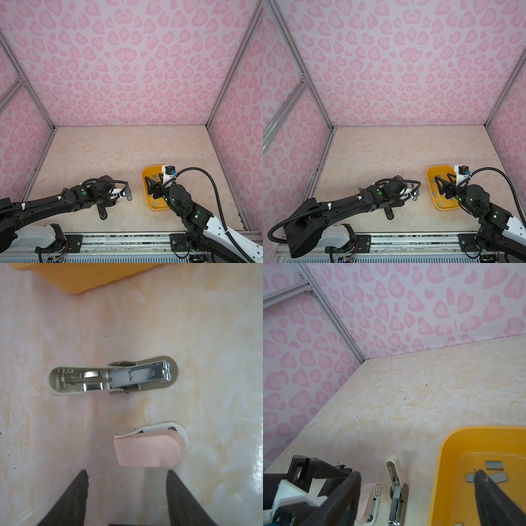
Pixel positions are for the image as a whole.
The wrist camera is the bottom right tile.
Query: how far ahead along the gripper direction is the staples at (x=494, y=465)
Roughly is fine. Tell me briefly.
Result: 114 mm from the fingertips.
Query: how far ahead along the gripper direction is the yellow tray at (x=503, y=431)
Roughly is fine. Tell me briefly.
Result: 121 mm from the fingertips.
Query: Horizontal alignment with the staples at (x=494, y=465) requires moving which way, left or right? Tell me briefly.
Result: My answer: right.
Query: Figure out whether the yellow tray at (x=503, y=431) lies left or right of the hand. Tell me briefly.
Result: I'm going with right.
